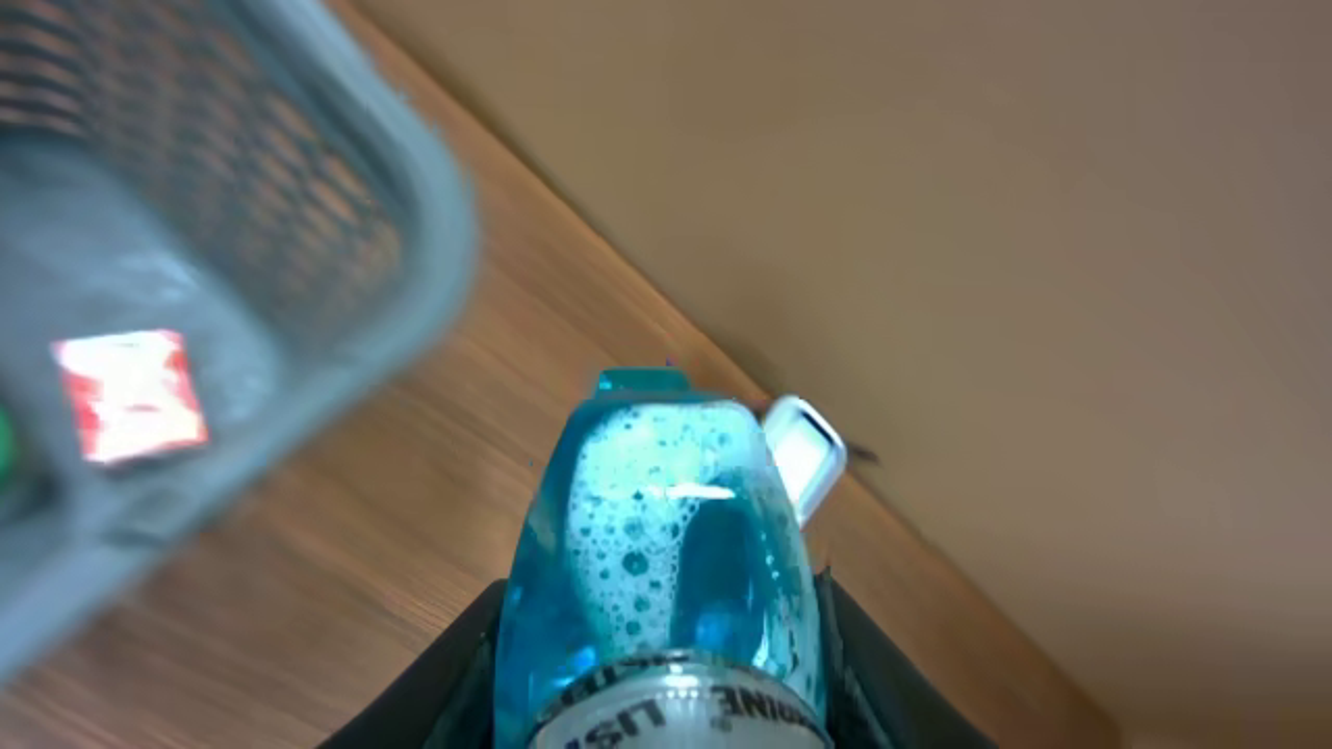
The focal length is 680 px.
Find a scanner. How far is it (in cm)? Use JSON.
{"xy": [804, 452], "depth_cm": 64.6}
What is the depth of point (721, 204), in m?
0.593
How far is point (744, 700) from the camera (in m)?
0.066
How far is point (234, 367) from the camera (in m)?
0.440
